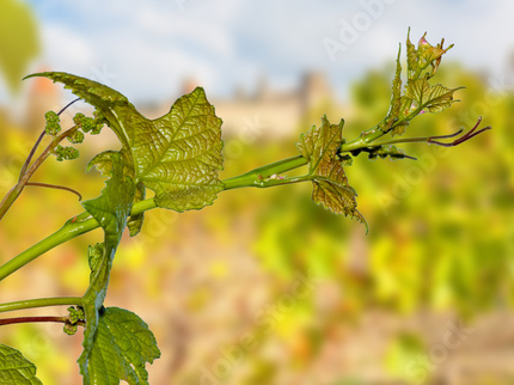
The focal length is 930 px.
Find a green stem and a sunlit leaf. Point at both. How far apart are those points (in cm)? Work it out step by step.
Green stem: at (19, 306), depth ≈ 30.7 cm
Sunlit leaf: at (163, 142), depth ≈ 33.1 cm
Offset across the image ≈ 7.2 cm
Depth offset = 33.1 - 30.7 = 2.4 cm
Straight-line distance = √(offset across the image² + depth offset²) = √(7.2² + 2.4²) = 7.6 cm
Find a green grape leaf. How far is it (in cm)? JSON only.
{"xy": [104, 252], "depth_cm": 29.3}
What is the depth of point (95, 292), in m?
0.298
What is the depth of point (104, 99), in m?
0.312
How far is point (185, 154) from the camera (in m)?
0.331
